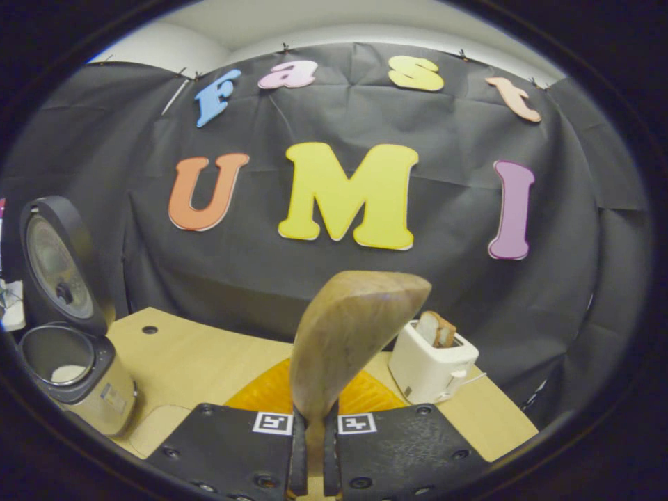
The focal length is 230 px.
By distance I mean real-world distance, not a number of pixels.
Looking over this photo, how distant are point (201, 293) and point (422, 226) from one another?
2.366 feet

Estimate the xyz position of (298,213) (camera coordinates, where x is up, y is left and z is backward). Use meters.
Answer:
(0.117, 0.095, -0.624)

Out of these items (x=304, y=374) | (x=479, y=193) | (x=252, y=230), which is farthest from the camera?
(x=252, y=230)

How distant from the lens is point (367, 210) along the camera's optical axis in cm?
58.7

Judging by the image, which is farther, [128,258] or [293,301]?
[128,258]

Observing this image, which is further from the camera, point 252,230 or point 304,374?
point 252,230

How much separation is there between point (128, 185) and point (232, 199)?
621 mm

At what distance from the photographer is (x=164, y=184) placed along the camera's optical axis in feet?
2.314

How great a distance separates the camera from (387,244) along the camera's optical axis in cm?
57.6

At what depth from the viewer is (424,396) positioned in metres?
0.327

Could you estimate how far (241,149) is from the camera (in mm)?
672

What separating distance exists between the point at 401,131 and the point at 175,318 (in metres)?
1.038

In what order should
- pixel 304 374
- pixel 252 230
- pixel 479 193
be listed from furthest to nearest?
pixel 252 230 > pixel 479 193 > pixel 304 374

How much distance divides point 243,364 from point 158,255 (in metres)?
0.593

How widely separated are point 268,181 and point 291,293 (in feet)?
1.256

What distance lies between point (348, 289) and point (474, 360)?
424 mm

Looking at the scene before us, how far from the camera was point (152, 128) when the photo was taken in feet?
2.248

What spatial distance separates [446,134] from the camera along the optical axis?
545 mm

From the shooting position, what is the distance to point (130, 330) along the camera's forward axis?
19.05 inches

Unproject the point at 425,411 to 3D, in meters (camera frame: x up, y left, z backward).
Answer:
(-0.066, -0.037, -0.060)

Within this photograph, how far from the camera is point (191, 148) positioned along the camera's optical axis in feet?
2.311

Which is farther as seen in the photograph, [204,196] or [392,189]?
[204,196]

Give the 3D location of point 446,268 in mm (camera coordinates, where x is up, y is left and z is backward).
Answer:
(-45, -294, -546)
